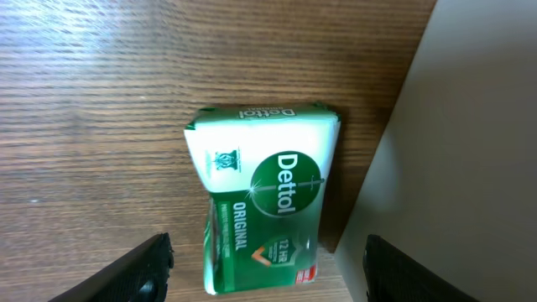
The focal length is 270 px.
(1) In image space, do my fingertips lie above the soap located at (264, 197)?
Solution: no
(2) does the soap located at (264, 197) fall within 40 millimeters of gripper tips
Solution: yes
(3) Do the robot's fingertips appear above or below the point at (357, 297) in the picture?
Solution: above
